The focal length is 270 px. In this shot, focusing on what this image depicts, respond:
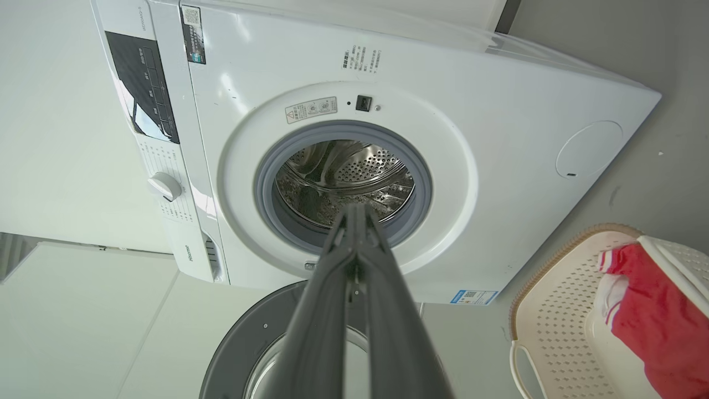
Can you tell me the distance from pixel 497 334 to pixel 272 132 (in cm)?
80.1

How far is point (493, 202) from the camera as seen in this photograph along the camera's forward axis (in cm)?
51.9

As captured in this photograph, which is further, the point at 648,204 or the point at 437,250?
the point at 437,250

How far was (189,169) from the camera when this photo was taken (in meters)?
0.47

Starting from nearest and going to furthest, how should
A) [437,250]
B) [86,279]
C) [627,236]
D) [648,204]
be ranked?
[627,236] < [648,204] < [437,250] < [86,279]

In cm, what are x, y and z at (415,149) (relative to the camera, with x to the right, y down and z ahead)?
(11.0, -8.3, 46.8)

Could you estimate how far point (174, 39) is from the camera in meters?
0.34

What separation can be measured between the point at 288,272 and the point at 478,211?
44.6cm

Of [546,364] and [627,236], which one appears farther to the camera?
[546,364]

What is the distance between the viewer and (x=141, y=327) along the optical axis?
1.08 metres

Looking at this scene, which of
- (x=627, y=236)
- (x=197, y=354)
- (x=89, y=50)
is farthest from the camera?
(x=197, y=354)

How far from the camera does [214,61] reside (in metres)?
0.35

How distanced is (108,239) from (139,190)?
45.0 cm

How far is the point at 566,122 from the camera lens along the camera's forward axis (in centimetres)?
41.6

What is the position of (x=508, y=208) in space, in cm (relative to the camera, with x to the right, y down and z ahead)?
(30.6, 1.9, 53.0)

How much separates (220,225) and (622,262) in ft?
2.26

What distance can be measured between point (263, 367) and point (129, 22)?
1.944ft

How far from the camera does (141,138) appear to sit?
0.44 meters

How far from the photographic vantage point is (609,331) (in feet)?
1.52

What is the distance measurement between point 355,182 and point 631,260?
2.401 ft

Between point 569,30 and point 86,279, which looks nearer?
point 569,30

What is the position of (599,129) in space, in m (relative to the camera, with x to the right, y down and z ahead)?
(0.401, -0.111, 0.428)

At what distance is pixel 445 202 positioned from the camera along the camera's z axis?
53.8cm
